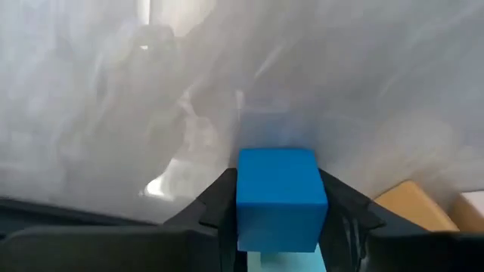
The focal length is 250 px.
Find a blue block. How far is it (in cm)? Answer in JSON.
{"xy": [281, 200], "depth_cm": 7.8}
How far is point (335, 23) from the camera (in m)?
0.080
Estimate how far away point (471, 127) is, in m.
0.103
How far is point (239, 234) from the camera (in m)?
0.085
